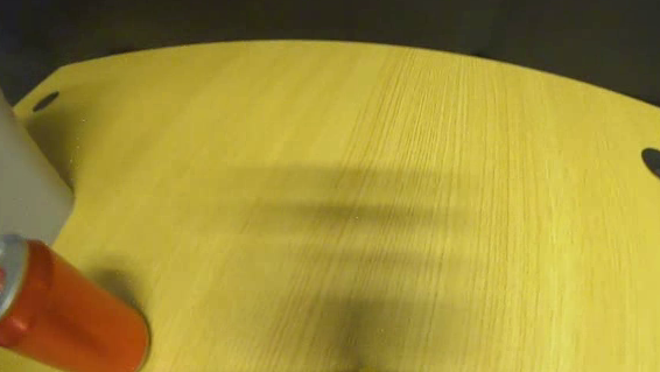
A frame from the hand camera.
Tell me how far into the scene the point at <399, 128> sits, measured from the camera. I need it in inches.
Its depth is about 11.9 in.
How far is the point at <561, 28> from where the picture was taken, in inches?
12.6 in or so.
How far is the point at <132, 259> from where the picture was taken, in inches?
Looks like 9.1 in.
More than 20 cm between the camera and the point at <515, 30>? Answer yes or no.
Yes.
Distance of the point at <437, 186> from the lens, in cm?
I'd say 25.5 cm.
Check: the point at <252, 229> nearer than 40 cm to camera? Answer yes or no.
Yes.
